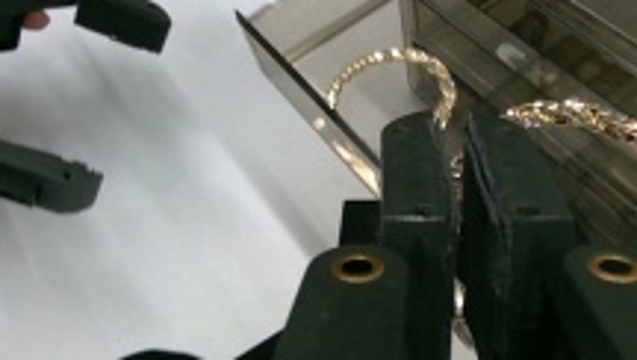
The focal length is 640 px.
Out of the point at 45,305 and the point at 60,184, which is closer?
the point at 60,184

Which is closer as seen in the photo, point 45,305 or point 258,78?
point 45,305

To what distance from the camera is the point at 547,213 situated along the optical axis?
0.243 ft

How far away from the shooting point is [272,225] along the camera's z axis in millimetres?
285

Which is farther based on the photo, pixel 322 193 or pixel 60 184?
pixel 322 193

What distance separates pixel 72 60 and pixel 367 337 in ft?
1.15

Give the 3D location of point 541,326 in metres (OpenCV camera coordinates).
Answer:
(0.027, 0.018, 0.076)

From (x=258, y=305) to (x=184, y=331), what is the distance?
0.03 meters

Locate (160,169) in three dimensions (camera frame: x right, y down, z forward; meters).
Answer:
(-0.074, -0.006, 0.315)

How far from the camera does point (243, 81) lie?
338mm

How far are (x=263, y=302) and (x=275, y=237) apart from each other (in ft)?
0.10

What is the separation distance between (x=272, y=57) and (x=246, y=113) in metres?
0.12

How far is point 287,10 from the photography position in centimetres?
22.0

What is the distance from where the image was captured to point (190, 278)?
0.28 metres

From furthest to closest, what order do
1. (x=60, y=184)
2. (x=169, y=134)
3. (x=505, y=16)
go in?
(x=169, y=134) > (x=60, y=184) > (x=505, y=16)

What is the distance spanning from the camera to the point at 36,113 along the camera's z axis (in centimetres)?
35.2

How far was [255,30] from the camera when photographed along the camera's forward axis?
21.1cm

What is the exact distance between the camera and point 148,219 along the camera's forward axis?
0.30 metres

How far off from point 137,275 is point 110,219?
0.03m

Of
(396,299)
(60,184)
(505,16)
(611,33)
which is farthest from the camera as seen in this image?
(60,184)

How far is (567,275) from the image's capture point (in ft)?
0.22

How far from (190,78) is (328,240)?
129 millimetres

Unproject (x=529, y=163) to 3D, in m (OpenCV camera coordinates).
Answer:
(0.029, -0.002, 0.086)
